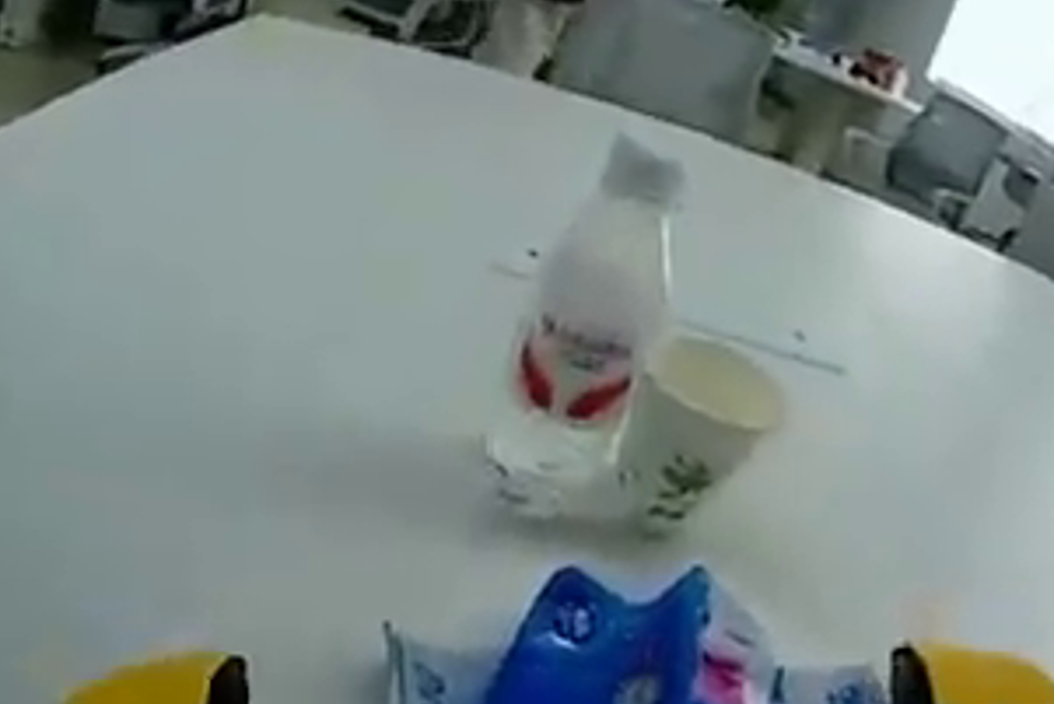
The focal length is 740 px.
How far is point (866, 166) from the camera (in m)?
3.029
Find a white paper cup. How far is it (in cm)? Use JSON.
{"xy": [705, 404], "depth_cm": 32.8}
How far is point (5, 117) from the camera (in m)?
1.984
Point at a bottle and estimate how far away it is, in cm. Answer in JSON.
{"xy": [597, 316], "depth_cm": 27.9}
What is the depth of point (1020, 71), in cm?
321.9
